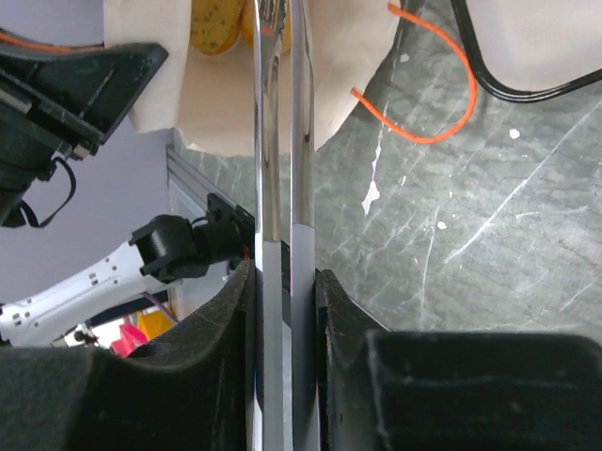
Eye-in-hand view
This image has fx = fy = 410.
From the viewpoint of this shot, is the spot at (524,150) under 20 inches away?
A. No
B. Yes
B. Yes
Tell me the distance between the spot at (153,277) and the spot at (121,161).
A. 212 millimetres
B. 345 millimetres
B. 345 millimetres
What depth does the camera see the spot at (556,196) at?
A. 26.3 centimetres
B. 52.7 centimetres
A. 26.3 centimetres
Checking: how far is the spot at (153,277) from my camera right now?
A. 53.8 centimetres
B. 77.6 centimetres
A. 53.8 centimetres
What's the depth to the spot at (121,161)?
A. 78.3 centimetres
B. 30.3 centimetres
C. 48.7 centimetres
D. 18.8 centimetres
A. 78.3 centimetres
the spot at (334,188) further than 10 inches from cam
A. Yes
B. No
A. Yes
